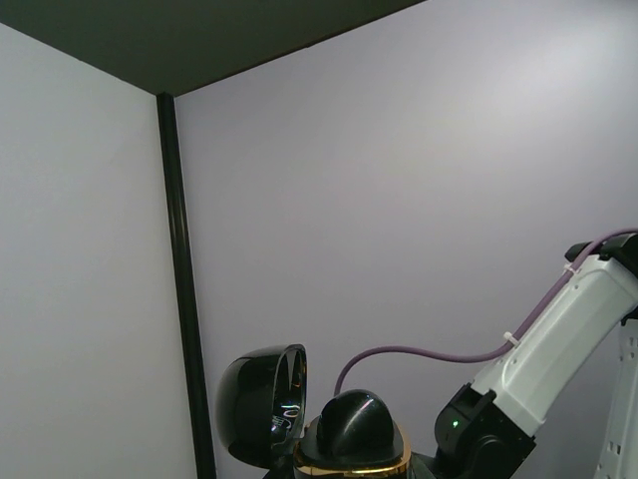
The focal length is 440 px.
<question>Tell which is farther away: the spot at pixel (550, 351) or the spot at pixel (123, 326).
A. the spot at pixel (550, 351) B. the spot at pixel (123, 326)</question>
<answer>B</answer>
